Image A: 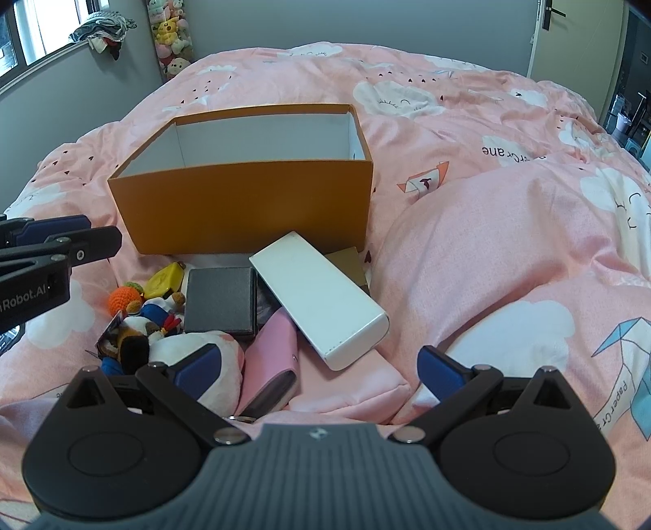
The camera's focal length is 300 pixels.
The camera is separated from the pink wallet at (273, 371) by 22.9 cm.
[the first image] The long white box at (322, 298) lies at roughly 25.9 cm from the camera.
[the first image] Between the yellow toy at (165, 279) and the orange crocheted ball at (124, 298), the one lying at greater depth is the yellow toy.
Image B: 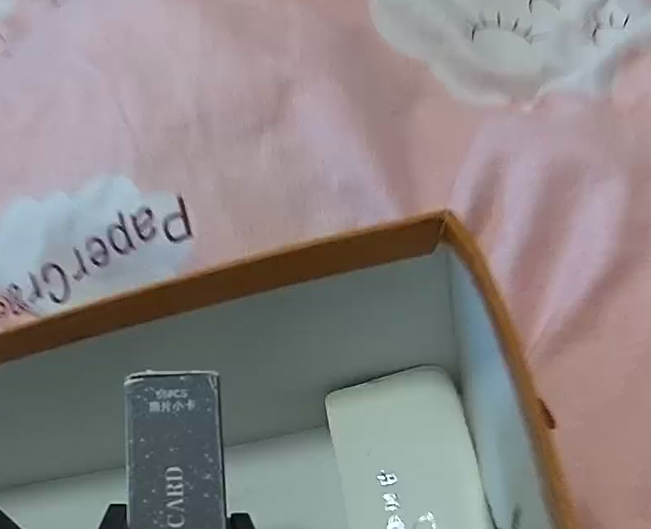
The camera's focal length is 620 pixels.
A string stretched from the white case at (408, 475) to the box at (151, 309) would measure 12.0 cm.
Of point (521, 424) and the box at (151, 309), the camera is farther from the box at (151, 309).
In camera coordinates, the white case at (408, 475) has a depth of 23.8 cm.
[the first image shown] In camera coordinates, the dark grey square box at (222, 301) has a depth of 30.0 cm.
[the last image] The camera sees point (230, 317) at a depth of 23.1 cm.
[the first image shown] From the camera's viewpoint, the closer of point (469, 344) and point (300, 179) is point (469, 344).
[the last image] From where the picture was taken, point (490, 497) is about 22.4 cm away.
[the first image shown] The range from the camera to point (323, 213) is 32.6 cm.
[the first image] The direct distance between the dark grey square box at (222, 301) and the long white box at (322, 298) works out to 11.0 cm.
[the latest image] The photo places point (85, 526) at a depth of 27.6 cm.
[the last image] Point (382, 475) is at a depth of 24.0 cm.
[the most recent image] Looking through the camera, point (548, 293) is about 26.4 cm away.
